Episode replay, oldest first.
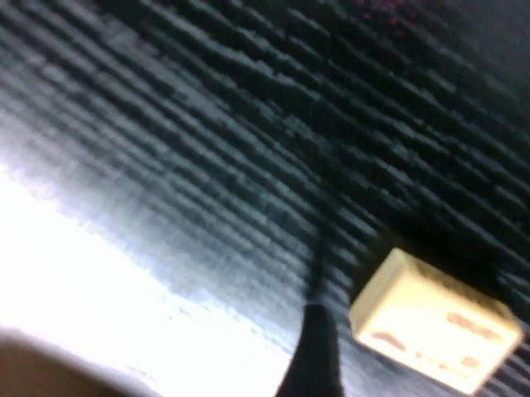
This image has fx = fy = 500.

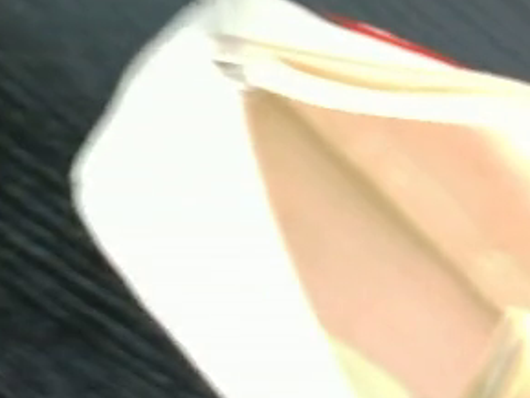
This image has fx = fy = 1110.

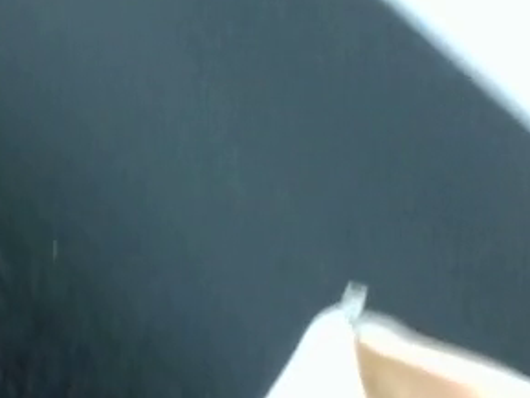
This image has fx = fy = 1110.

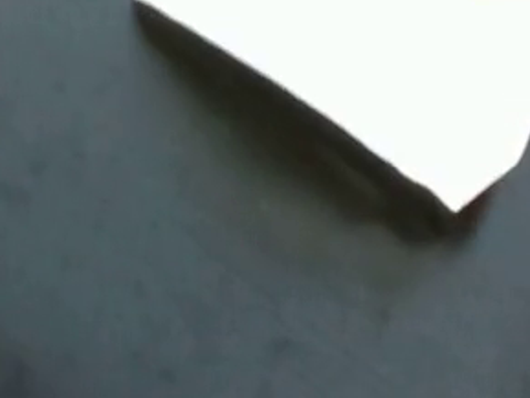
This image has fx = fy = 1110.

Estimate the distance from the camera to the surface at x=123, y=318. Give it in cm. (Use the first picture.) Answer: roughly 13.2 cm
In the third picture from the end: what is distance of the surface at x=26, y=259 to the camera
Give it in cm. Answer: roughly 27.5 cm
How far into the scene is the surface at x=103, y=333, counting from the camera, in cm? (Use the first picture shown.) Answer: roughly 13.4 cm
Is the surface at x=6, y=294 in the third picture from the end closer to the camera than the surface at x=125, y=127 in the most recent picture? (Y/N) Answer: Y
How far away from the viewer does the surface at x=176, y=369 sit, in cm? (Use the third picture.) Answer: roughly 50.7 cm
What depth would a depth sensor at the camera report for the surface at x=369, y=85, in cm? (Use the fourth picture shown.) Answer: roughly 48.4 cm
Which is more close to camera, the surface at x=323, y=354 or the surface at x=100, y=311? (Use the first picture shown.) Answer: the surface at x=323, y=354
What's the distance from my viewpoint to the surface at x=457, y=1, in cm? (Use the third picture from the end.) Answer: roughly 29.5 cm
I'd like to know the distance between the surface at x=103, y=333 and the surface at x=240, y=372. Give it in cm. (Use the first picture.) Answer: roughly 3.8 cm
